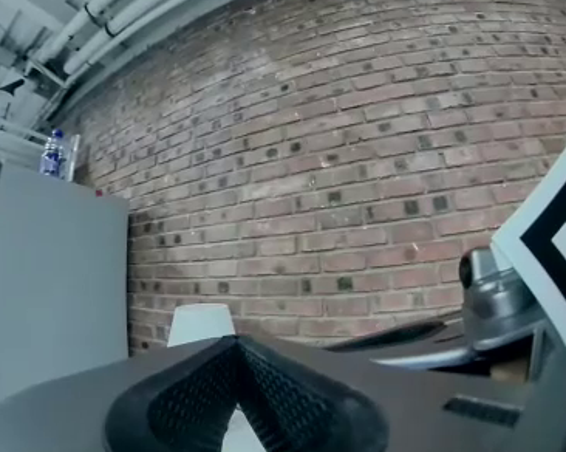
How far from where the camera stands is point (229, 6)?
903mm

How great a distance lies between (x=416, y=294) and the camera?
566 mm

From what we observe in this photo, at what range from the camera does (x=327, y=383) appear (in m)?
0.07

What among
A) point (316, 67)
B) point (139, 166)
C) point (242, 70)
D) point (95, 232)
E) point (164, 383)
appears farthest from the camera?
point (139, 166)

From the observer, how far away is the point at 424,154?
0.60 metres

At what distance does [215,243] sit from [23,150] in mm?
1224

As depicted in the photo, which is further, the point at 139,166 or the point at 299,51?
the point at 139,166

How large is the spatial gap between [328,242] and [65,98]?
2.32 meters

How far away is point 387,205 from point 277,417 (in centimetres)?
61.7

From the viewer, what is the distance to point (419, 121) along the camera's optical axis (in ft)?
2.02

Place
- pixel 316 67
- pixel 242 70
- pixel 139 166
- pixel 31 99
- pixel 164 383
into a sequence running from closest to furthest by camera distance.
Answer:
pixel 164 383 → pixel 316 67 → pixel 242 70 → pixel 139 166 → pixel 31 99

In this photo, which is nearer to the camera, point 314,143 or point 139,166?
point 314,143

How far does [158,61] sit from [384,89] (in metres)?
1.13

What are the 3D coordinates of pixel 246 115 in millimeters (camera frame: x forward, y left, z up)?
(769, 117, 391)

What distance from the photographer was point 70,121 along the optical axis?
3.981 ft

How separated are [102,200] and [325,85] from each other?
86.1cm

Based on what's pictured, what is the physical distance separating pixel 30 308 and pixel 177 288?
470 millimetres

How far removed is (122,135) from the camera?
96.4 cm

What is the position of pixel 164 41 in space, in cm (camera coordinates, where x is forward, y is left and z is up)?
(100.6, 62.5, 107.3)

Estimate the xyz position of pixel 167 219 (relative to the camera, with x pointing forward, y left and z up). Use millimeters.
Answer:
(803, 429, 26)

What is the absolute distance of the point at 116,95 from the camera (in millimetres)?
1053

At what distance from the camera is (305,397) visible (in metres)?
0.07

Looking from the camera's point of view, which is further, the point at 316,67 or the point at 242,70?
the point at 242,70
